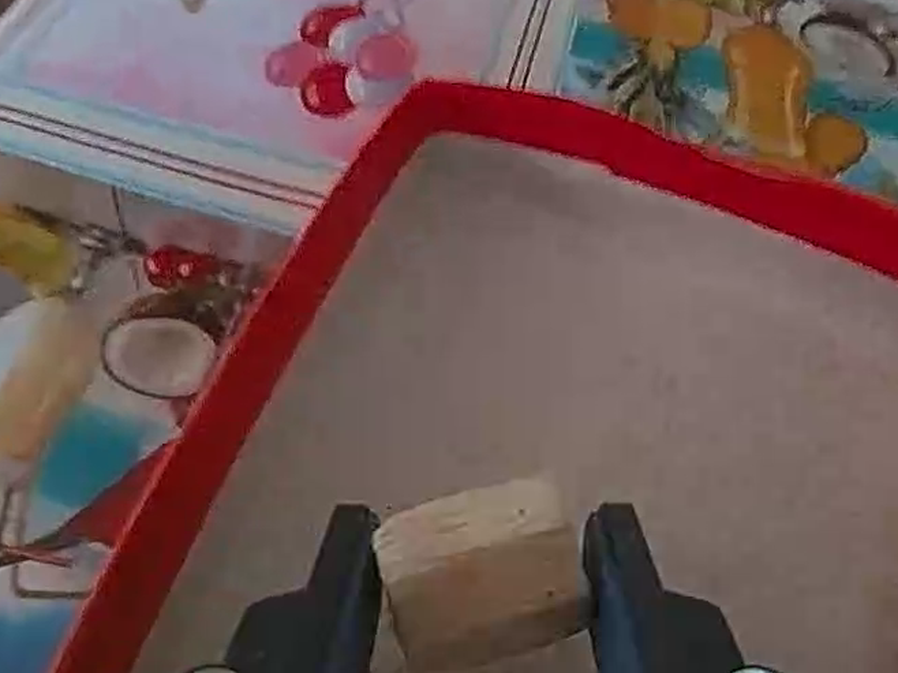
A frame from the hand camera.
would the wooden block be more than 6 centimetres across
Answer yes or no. no
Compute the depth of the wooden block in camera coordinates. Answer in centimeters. I'd say 10.0 centimetres.
